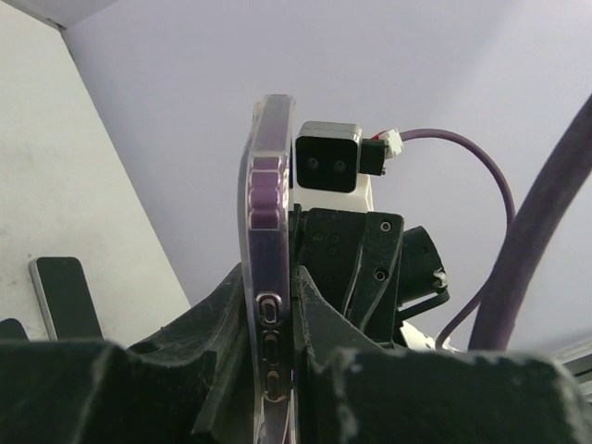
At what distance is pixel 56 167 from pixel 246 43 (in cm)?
39.9

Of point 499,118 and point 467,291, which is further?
point 467,291

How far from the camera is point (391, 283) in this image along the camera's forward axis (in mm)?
241

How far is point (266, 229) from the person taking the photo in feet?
0.278

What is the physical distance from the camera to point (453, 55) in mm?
732

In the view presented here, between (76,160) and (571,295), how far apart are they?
959mm

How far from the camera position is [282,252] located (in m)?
0.087

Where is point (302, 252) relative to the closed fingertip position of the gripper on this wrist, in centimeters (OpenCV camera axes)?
(1.3, 0.1, 10.3)

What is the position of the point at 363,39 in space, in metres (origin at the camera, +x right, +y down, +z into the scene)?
(0.123, -0.330, 0.728)

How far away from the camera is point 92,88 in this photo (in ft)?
2.459

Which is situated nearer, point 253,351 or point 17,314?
point 253,351

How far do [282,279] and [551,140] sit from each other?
83.7cm

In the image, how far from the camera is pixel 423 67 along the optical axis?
73.5cm

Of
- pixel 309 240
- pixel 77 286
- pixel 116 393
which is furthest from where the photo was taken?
pixel 77 286

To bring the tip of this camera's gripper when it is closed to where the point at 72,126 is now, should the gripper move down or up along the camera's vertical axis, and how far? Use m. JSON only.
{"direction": "up", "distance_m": 0.166}

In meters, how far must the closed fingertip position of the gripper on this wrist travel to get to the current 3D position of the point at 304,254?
0.104

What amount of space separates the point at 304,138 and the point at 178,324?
7.40 inches

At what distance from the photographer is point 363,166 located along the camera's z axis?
27.2cm

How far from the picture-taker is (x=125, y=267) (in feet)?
1.930

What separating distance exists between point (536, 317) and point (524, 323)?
0.025 meters

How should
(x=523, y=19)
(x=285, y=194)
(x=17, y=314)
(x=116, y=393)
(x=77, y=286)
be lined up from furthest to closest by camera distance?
(x=523, y=19) > (x=77, y=286) > (x=17, y=314) > (x=285, y=194) > (x=116, y=393)

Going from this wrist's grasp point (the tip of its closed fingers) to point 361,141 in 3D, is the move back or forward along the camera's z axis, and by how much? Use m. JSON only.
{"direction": "forward", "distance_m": 0.115}

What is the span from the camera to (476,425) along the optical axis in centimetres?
3.0

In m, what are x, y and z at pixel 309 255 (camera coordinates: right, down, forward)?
(0.008, 0.021, 0.252)

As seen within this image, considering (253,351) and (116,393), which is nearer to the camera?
(116,393)

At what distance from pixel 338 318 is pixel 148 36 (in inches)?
31.31

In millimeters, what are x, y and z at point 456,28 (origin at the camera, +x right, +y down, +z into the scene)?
(289, -349, 726)
